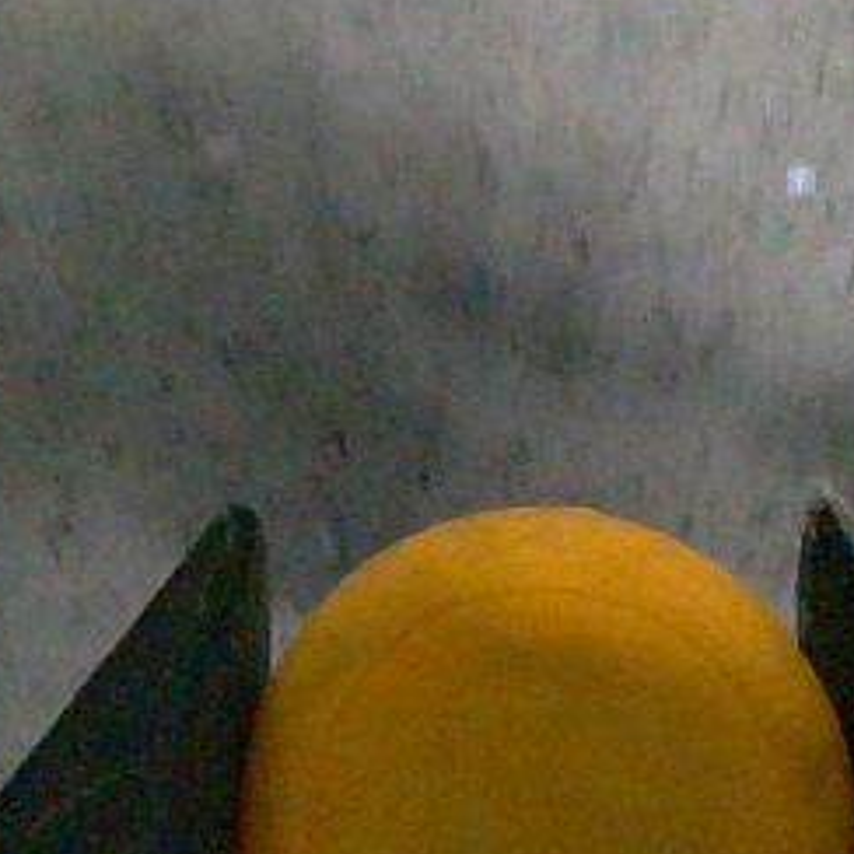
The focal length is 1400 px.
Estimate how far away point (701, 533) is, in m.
0.198
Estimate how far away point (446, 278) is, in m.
0.216
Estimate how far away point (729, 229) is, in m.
0.215
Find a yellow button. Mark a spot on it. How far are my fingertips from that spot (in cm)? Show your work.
Where the fingertips would meet: pixel (517, 553), depth ≈ 10.2 cm
Yellow button: pixel (554, 831), depth ≈ 7.9 cm
Ahead = object depth - fingertip depth = 7.9 - 10.2 = -2.3 cm
Right of the fingertips ≈ 0.0 cm
Down from the fingertips ≈ 1.1 cm
Total distance = √(ahead² + right² + down²) = √((-2.3)² + 0.0² + 1.1²) = 2.5 cm
